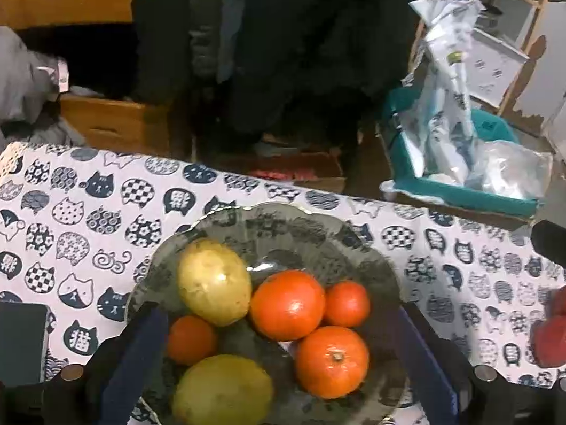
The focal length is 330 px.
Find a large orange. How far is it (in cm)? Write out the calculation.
Pixel: (287, 307)
Edges: (250, 305), (324, 305)
Size in pixels = 324 - 250 = 74 px
Real size ~ 6.1 cm
Depth = focal length * real size / size in pixels = 330 * 6.1 / 74 = 27.2 cm
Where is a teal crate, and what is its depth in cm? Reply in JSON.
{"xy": [492, 126], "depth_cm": 65.8}
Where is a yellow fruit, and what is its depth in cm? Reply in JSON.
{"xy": [225, 394], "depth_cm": 20.3}
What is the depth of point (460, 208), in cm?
50.8
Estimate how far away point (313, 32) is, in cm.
43.8
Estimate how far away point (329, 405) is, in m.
0.257
